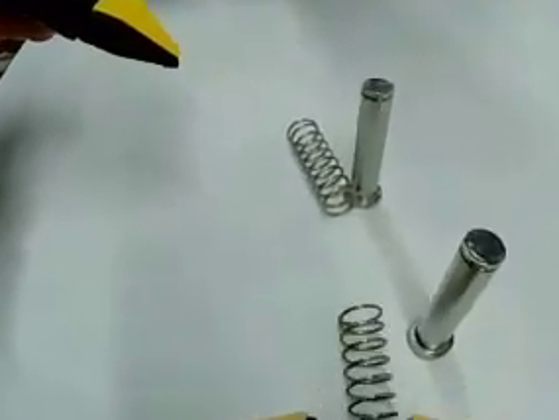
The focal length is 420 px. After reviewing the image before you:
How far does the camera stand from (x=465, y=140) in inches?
8.17

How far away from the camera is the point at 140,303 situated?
0.500 ft

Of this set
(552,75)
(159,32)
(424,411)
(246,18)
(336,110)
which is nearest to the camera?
(424,411)

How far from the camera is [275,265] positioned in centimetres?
16.1

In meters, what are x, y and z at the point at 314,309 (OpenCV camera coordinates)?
(0.012, 0.036, 0.147)

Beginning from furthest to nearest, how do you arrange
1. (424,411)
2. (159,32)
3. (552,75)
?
1. (552,75)
2. (159,32)
3. (424,411)

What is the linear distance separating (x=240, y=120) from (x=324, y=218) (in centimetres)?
8.2

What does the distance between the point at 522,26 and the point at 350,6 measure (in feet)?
0.564

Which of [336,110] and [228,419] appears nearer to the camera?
[228,419]

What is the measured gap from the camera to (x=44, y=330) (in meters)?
0.146

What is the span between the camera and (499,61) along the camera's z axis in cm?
27.1

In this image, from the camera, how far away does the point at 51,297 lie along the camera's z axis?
0.156 meters

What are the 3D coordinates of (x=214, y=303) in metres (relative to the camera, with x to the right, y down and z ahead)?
(-0.025, 0.034, 0.151)

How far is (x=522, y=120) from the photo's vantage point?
22.1 centimetres

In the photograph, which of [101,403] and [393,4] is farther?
[393,4]

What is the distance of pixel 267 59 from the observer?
0.877 ft

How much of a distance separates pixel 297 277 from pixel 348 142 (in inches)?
3.29

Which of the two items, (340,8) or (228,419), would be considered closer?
(228,419)

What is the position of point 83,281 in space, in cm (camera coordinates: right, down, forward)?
(-8.4, 2.8, 16.0)

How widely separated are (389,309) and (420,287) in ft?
0.054

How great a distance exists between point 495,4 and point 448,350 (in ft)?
1.290

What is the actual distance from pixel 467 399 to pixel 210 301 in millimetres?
99

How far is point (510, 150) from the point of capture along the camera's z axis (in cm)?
20.2
